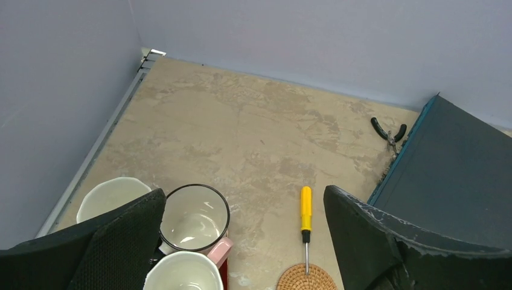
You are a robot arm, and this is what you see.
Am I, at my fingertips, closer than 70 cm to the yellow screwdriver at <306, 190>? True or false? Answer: true
